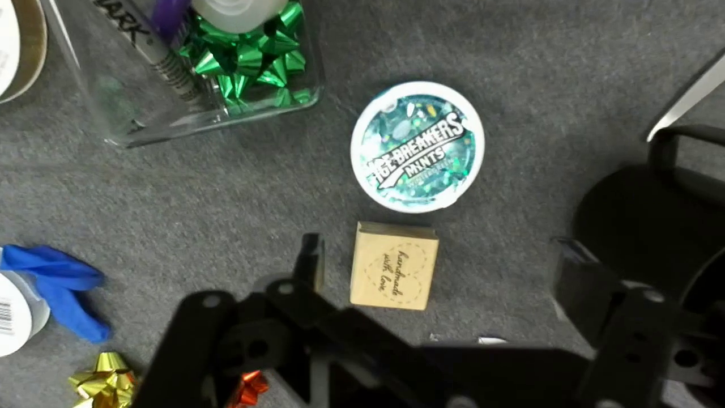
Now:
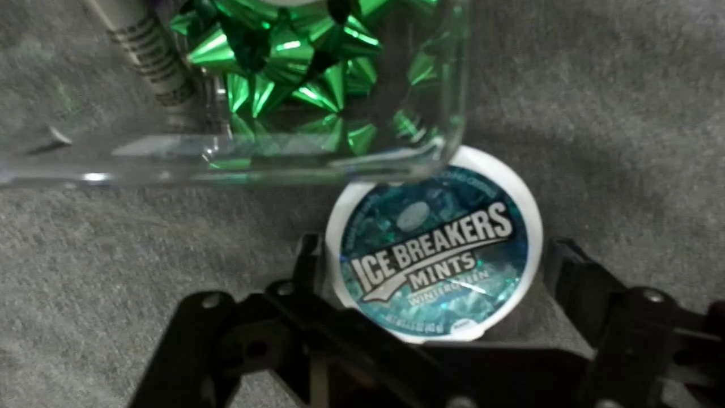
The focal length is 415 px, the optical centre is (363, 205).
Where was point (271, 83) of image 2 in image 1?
[242, 76]
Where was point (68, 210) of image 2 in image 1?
[137, 179]
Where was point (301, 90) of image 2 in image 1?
[261, 77]
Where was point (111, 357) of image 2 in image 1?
[181, 272]
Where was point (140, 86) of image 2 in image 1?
[169, 92]
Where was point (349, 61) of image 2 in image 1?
[286, 54]
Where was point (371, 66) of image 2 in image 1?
[300, 54]
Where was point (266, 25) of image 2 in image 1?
[233, 44]
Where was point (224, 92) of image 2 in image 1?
[218, 86]
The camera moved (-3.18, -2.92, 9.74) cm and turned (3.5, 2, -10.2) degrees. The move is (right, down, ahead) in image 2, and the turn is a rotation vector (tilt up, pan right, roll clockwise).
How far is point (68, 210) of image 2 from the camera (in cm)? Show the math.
Match in image 1: (137, 179)
Lens distortion: small
Corrected for the turn = (137, 179) rotated by (-3.5, -2, 10.2) degrees = (125, 163)
Disparity in x = 125 − 68 = 57 px
Pixels from centre = 125 − 363 = -238 px
Depth = (focal length × move right − pixels from centre × move ahead) ÷ disparity = (415 × (-3.18) − (-238) × 9.74) ÷ 57 = (-1319.7 − (-2318.12)) ÷ 57 = 998.42 ÷ 57 = 17.5 cm
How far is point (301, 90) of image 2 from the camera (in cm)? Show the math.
Match in image 1: (261, 77)
Lens distortion: small
Corrected for the turn = (261, 77) rotated by (-3.5, -2, 10.2) degrees = (269, 86)
Disparity in x = 269 − 301 = -32 px
Pixels from centre = 269 − 363 = -94 px
Depth = (focal length × move right − pixels from centre × move ahead) ÷ disparity = (415 × (-3.18) − (-94) × 9.74) ÷ (-32) = (-1319.7 − (-915.56)) ÷ (-32) = -404.14 ÷ (-32) = 12.6 cm
